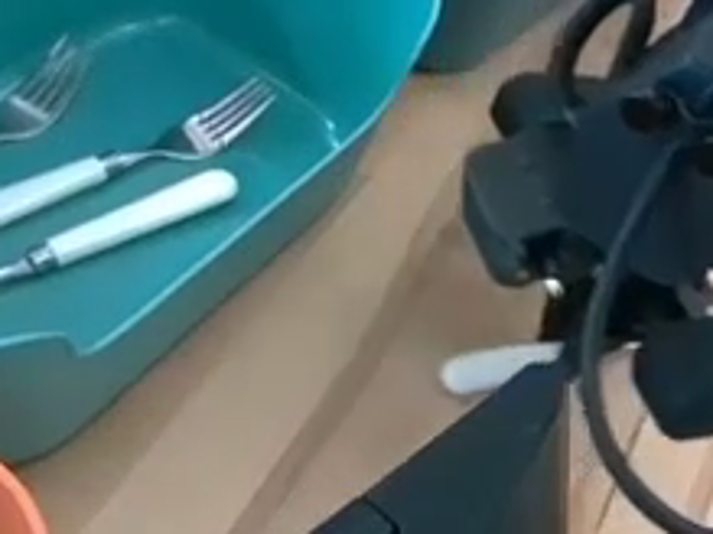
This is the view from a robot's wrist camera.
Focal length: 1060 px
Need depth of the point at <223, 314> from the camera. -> Depth: 48.9 cm.
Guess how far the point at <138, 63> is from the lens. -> It's 55.8 cm away.
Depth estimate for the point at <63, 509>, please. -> Approximately 43.3 cm.
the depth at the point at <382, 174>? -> Maybe 54.9 cm.
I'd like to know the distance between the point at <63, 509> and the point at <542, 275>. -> Estimated: 19.8 cm.
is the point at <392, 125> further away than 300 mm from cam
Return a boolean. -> true
